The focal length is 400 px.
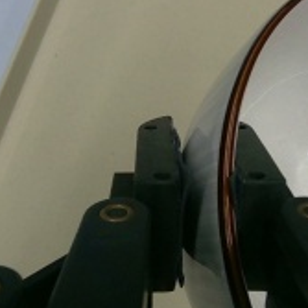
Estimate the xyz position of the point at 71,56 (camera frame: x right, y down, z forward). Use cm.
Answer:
(-4.9, -5.8, 24.1)

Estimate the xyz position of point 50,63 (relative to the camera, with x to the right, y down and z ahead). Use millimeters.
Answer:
(-61, -53, 240)

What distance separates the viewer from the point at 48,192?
227 mm

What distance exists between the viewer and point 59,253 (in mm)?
221

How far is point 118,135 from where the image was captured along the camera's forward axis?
0.762ft

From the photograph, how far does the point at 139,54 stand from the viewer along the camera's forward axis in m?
0.241

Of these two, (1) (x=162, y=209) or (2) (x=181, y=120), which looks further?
(2) (x=181, y=120)

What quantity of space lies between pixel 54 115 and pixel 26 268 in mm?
87

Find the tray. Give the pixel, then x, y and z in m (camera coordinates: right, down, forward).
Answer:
(91, 87), at (-0.036, -0.039, 0.237)

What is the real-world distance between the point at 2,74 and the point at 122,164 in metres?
0.083

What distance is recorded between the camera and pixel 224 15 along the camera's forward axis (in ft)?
0.803

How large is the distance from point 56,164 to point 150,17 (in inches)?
4.12

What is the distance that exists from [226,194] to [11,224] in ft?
0.573

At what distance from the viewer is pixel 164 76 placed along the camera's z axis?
0.782 feet

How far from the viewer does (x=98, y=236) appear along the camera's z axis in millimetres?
69

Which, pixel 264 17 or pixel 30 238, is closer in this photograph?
pixel 30 238

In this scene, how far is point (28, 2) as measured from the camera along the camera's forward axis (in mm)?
250
